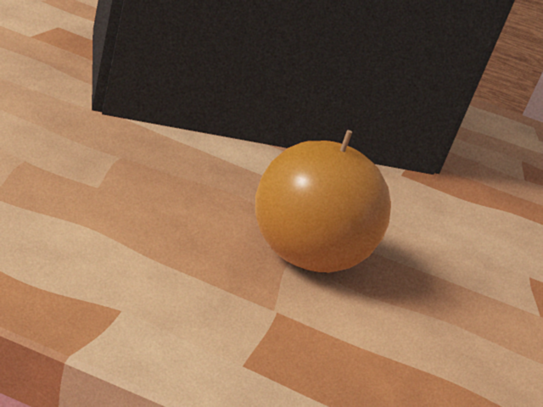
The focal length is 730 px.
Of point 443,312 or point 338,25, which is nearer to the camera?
point 443,312

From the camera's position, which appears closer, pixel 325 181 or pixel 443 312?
pixel 325 181

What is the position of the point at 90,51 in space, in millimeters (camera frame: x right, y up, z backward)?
(-137, 115, -550)

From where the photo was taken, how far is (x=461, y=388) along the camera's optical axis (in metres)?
0.31

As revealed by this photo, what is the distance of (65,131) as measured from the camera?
417 mm

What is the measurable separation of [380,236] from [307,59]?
16.4 cm

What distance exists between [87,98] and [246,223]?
15.7cm

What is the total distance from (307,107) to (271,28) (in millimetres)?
59

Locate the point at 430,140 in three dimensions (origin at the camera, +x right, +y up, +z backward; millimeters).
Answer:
(112, 45, -512)

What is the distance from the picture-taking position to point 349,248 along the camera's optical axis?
1.088ft

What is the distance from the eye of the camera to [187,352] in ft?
0.92

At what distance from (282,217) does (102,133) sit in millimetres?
152

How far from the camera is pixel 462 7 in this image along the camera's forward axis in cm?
46.6

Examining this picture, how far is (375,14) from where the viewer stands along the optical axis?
1.499ft

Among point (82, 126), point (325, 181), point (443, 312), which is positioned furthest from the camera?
point (82, 126)

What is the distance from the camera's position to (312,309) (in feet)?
1.08

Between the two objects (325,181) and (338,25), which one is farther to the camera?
(338,25)

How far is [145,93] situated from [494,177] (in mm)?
277

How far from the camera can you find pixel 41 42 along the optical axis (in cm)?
53.5

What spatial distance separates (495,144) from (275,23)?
0.915ft

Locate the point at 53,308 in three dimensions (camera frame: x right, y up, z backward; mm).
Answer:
(-84, -40, -280)

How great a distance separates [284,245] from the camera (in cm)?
33.6

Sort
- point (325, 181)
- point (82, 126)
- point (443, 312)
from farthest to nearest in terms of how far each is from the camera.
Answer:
point (82, 126) → point (443, 312) → point (325, 181)
